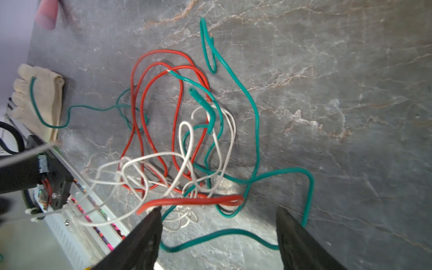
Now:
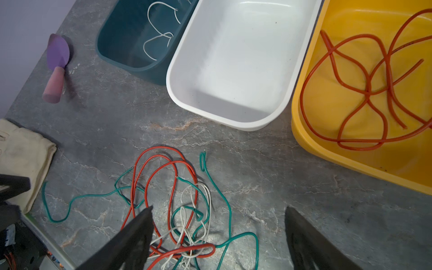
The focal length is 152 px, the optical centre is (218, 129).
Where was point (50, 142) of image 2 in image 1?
[57, 74]
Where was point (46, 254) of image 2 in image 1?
[72, 180]
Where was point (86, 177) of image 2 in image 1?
[91, 104]
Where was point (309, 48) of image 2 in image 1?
out of view
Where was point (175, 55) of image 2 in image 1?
out of view
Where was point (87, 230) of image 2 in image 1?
[98, 157]
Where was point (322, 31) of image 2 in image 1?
out of view
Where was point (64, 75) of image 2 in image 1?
[59, 0]
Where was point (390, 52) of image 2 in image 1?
out of view
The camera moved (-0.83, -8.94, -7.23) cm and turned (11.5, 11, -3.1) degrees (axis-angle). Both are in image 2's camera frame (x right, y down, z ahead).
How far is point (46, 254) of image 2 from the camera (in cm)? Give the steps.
Match in image 1: (72, 180)
Lens distortion: small, but non-square pixels can throw off triangulation
Depth ≈ 26.8 cm
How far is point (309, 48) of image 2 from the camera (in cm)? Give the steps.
Match in image 1: out of view, so can't triangulate
Depth ≈ 16.9 cm
